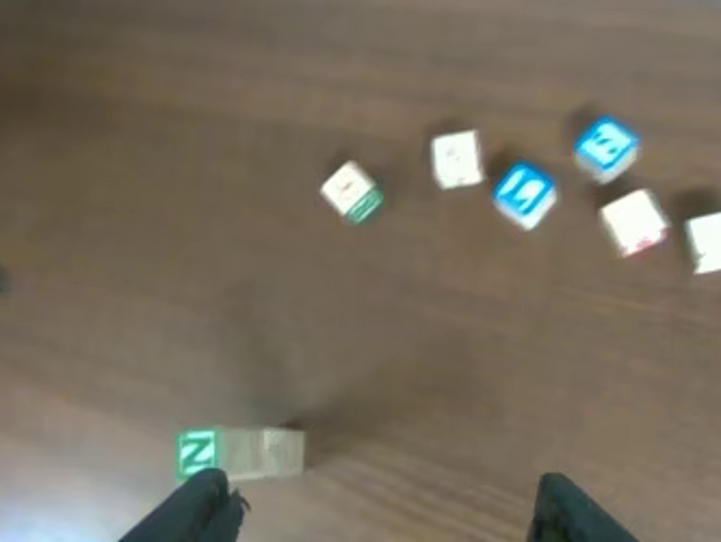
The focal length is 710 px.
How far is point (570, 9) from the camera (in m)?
0.555
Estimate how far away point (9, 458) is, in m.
0.591
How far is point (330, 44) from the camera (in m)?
0.615
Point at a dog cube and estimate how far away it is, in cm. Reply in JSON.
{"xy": [607, 146], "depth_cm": 48.2}
